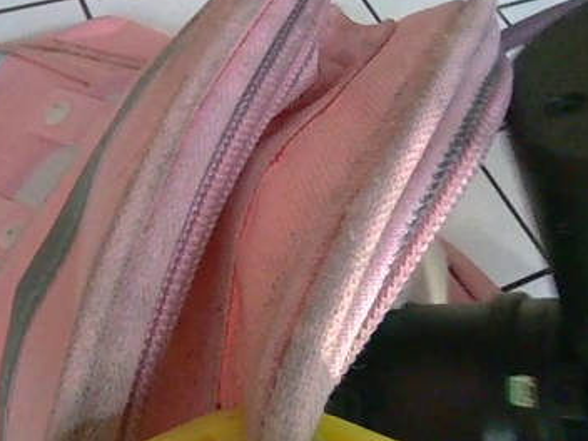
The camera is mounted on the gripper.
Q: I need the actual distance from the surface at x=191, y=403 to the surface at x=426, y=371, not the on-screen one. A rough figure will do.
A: 73 mm
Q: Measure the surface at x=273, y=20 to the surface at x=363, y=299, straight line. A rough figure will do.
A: 46 mm
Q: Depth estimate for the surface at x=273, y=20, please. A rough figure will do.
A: 98 mm
